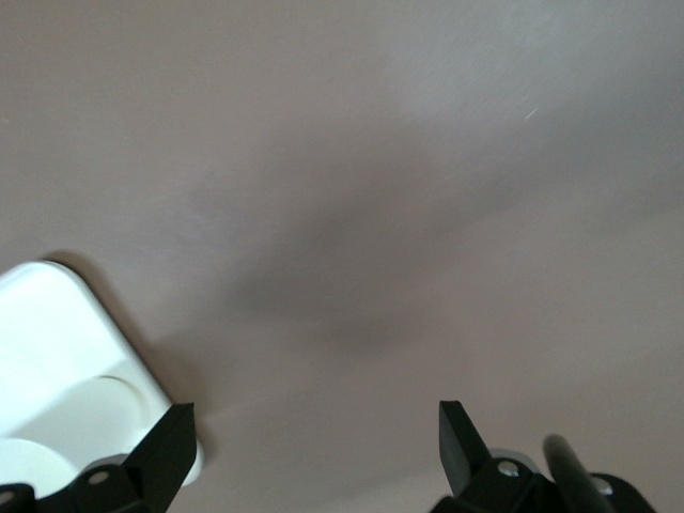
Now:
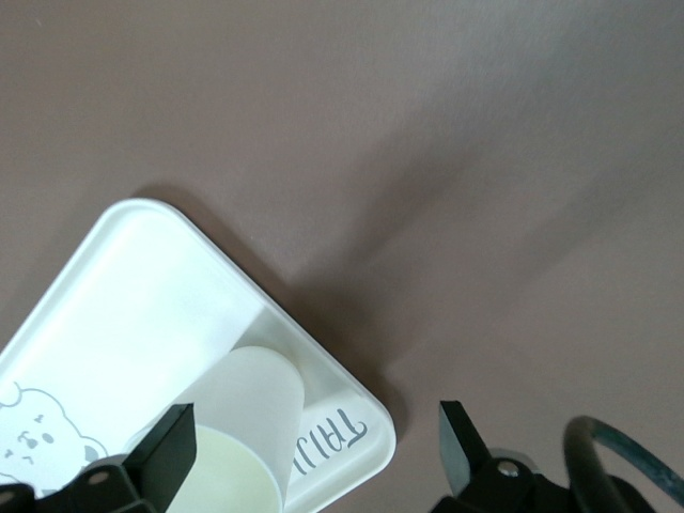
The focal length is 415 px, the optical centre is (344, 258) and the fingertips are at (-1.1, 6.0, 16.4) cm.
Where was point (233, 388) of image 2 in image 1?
[76, 411]
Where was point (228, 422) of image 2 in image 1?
[67, 443]
